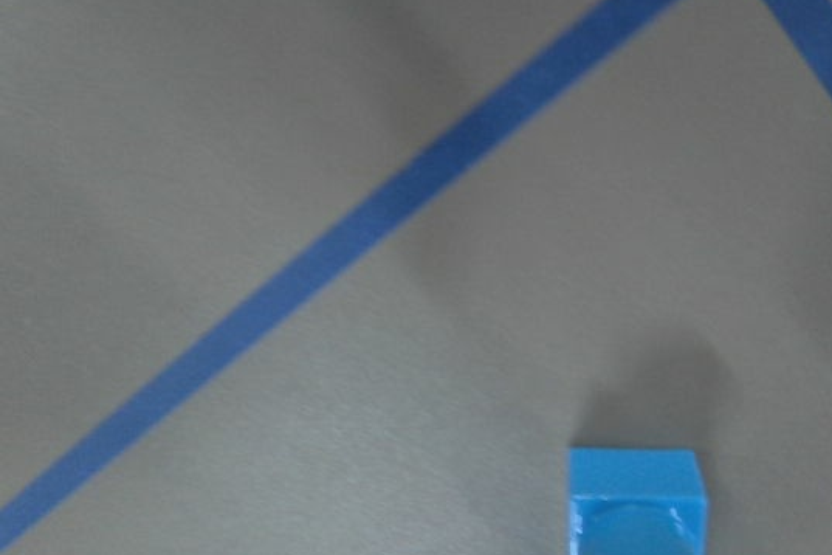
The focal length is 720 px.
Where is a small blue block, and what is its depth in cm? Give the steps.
Position in the image: (639, 499)
Edge pixels: (571, 524), (704, 526)
Apparent size = sqrt((704 - 571)**2 + (526 - 524)**2) = 133 px
True size ~ 3.3 cm
Depth = focal length * true size / apparent size = 720 * 3.3 / 133 = 17.9 cm
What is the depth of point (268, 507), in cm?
21.1
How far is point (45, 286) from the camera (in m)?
0.190
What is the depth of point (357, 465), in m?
0.203
